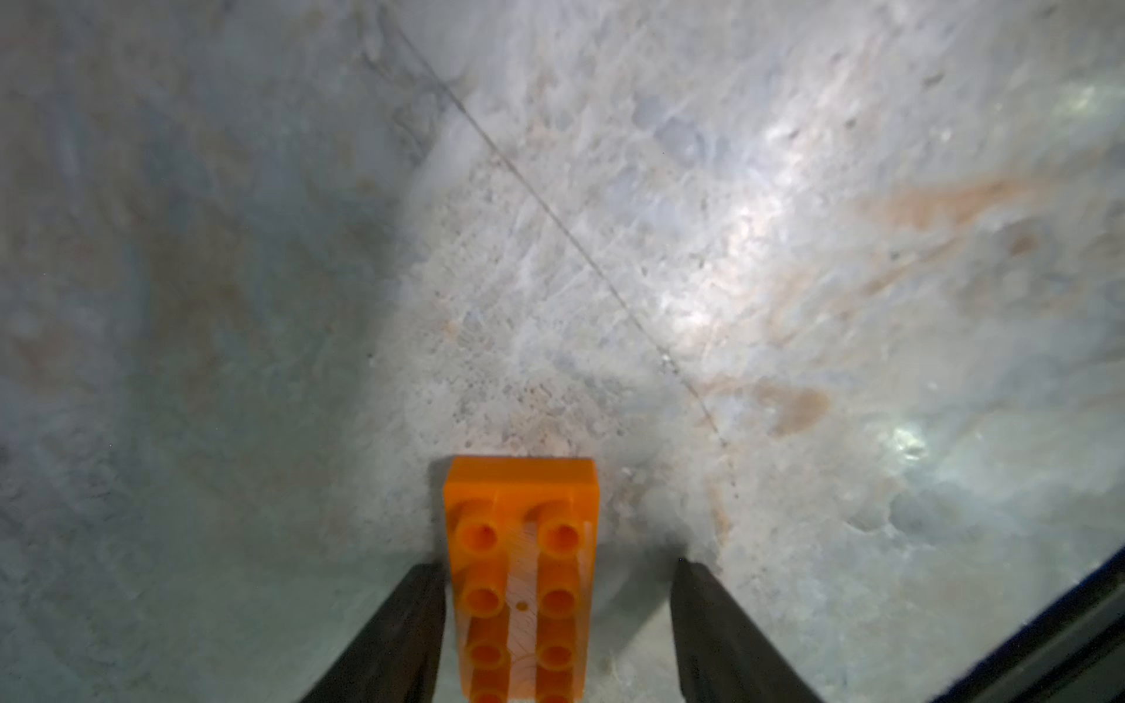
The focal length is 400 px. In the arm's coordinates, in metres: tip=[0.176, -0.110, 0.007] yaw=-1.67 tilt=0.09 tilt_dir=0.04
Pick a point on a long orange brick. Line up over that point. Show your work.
Long orange brick: pixel (521, 579)
Spot straight below the gripper: (555, 581)
Offset right in the picture ≈ -0.007 m
Offset up in the picture ≈ 0.009 m
Picture right, in the arm's axes = (cos(yaw), sin(yaw)) = (cos(-1.67), sin(-1.67)) = (-0.099, -0.995)
Picture up, in the arm's axes = (-sin(yaw), cos(yaw)) = (0.995, -0.099)
Move = offset right × picture right + offset up × picture up = -0.007 × (-0.099, -0.995) + 0.009 × (0.995, -0.099) = (0.010, 0.006) m
Target = tip + move = (0.176, -0.110) + (0.010, 0.006) = (0.186, -0.104) m
Distance to move = √(0.010² + 0.006²) = 0.012 m
Lined up before moving (within 0.02 m)? 0.012 < 0.02, so yes
